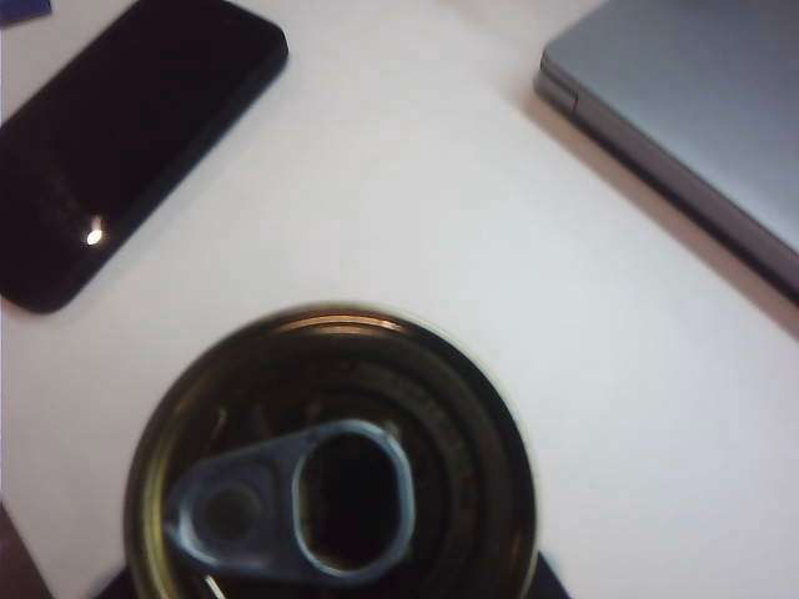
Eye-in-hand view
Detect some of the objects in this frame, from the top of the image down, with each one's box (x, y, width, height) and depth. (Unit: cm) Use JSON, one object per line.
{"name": "black smartphone", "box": [0, 0, 288, 312], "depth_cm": 24.2}
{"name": "gray laptop", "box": [537, 0, 262, 298], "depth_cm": 23.2}

